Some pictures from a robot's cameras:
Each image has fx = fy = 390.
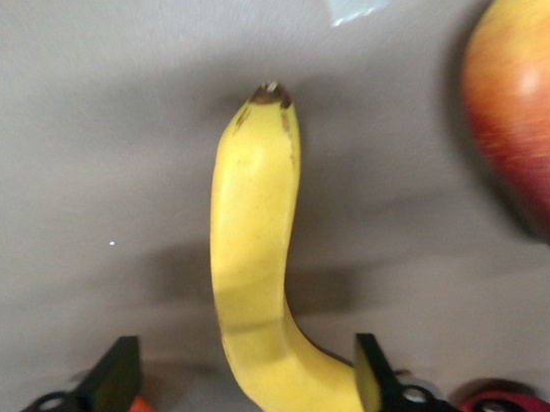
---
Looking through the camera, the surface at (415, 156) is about 17.8 centimeters away.
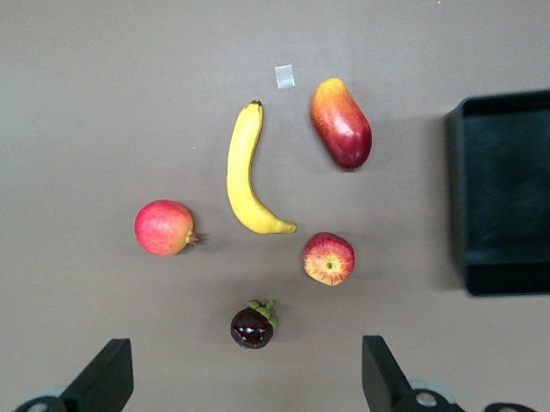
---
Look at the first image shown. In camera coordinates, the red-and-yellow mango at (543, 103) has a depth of 12.4 centimeters.
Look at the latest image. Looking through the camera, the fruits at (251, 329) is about 54.2 centimeters away.
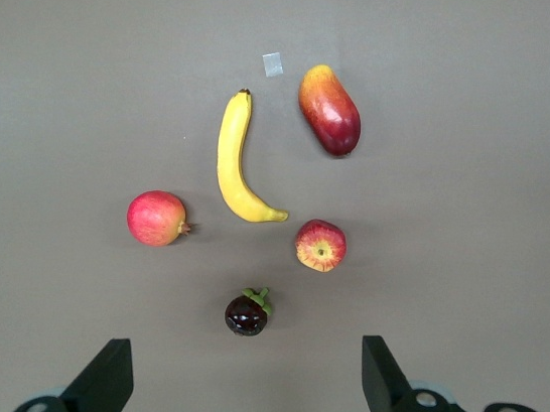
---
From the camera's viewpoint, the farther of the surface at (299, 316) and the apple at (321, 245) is the surface at (299, 316).
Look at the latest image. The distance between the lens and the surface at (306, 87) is 50.2 centimeters.
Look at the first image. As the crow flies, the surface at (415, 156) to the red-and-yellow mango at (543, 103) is 5.9 centimeters.
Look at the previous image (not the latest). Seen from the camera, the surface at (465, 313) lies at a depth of 57.8 centimeters.
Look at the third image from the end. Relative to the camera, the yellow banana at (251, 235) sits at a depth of 15.8 centimeters.
